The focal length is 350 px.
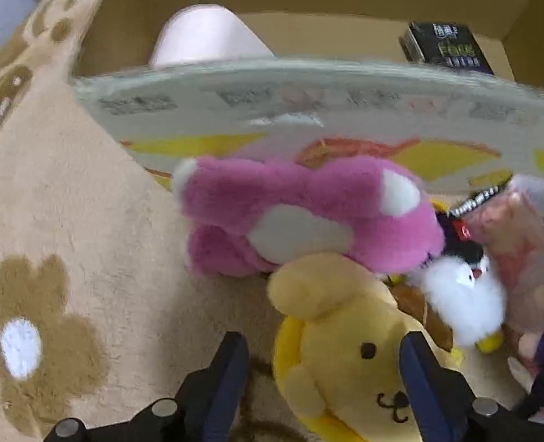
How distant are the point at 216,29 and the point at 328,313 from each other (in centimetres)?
12.3

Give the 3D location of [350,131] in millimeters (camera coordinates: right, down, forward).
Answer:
(28, -33, 122)

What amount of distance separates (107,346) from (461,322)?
0.18 meters

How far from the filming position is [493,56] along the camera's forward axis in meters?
0.21

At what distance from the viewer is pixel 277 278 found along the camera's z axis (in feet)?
0.43

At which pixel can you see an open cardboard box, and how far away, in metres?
(386, 119), 0.112 metres

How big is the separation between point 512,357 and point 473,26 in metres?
0.24

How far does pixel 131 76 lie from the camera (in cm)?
9.0

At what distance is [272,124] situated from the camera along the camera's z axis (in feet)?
0.39

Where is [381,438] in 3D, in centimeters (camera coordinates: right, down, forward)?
(3.9, 8.1, 10.8)

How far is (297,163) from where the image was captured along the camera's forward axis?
0.468ft

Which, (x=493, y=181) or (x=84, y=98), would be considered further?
(x=493, y=181)

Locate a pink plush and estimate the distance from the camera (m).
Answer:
(296,221), 0.139 m

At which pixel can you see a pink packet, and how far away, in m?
[516, 243], 0.154 m

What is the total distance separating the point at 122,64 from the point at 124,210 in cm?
9.3

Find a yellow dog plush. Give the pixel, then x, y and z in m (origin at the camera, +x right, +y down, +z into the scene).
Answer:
(352,362), at (0.028, 0.050, 0.113)

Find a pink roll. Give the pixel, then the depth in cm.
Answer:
[205, 39], 12.8 cm

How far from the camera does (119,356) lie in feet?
0.55

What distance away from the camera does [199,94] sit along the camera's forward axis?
0.329 feet

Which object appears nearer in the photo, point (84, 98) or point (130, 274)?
point (84, 98)

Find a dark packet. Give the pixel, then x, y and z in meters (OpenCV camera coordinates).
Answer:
(445, 45), at (0.106, -0.116, 0.184)

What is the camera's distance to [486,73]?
0.581 feet

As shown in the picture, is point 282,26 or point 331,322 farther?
point 282,26
